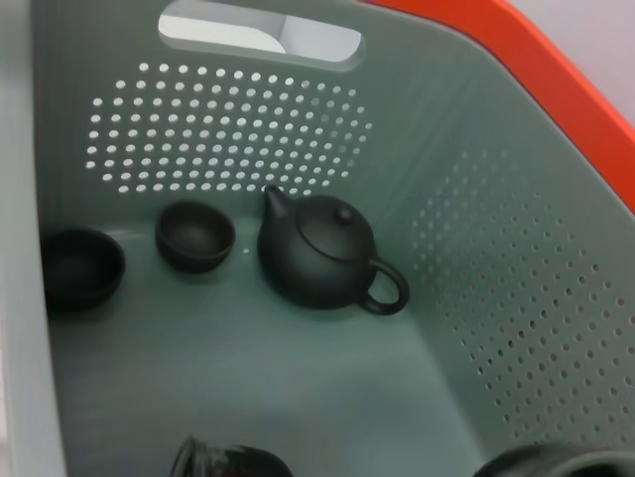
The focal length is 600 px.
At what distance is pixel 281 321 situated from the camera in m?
0.385

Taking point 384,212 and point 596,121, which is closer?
point 596,121

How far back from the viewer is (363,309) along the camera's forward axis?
41.8 cm

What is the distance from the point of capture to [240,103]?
34.5cm

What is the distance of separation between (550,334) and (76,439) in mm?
249

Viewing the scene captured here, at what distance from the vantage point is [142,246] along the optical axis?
381mm

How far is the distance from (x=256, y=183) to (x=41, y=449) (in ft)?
0.907

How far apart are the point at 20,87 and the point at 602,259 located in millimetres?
264

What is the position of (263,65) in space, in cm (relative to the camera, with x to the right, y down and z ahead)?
(-3.3, -9.8, 33.3)

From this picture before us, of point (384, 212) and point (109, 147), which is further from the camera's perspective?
point (384, 212)

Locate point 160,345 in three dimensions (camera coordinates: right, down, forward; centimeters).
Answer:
(-9.3, 5.9, 34.4)

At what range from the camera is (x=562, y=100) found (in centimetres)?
31.2

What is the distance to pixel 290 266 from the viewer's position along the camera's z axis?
1.223ft

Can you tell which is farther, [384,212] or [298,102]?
[384,212]

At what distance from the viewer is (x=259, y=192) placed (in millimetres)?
402

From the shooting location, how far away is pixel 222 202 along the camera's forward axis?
0.399 metres

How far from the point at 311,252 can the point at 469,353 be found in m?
0.118

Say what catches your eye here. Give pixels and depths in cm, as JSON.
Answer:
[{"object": "dark teapot", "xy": [318, 252], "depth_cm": 37.0}]
